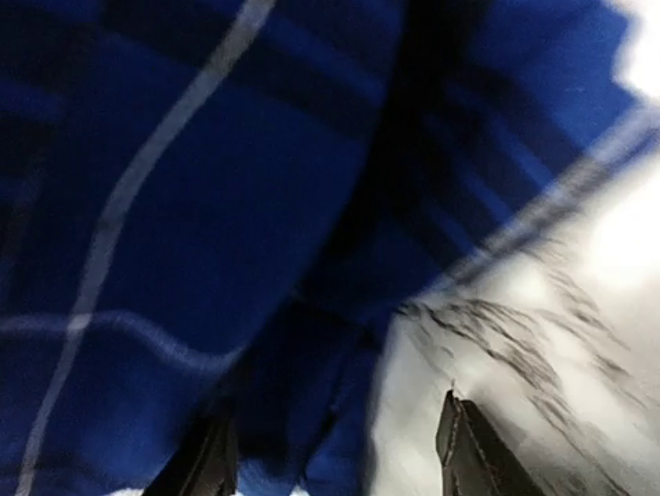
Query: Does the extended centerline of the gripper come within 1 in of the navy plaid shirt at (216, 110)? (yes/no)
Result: No.
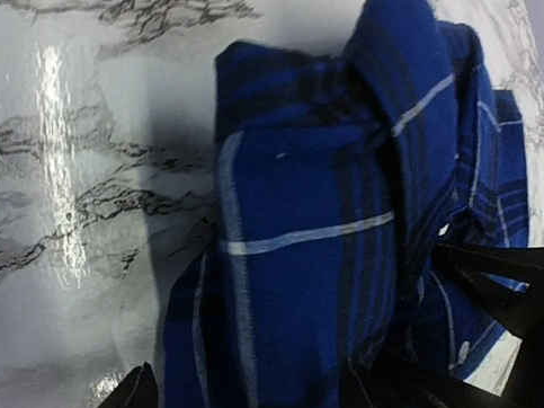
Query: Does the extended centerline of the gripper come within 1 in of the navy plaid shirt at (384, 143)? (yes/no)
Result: No.
